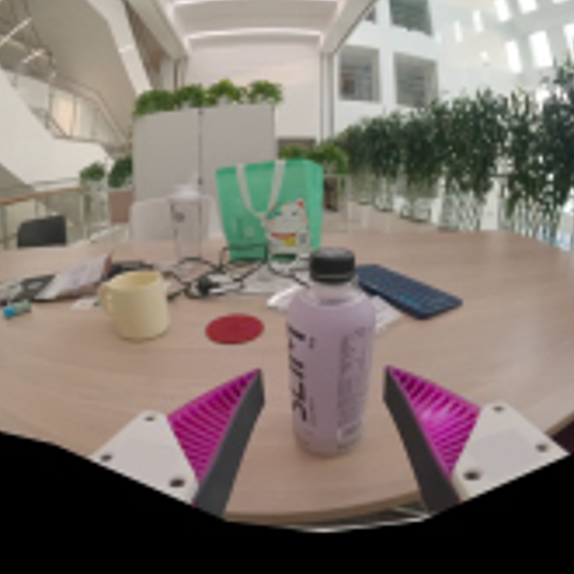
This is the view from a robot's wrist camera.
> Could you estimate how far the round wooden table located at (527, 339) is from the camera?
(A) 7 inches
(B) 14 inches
B
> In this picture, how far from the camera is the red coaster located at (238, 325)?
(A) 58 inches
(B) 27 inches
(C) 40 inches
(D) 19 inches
D
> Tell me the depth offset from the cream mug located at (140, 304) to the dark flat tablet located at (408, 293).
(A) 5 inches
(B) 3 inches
A
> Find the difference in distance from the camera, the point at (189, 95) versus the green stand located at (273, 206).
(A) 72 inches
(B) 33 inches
A
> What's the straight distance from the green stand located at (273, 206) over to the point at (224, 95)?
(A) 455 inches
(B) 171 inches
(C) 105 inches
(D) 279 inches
C
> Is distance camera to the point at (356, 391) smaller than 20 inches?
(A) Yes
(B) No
A
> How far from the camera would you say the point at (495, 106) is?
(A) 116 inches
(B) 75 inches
B
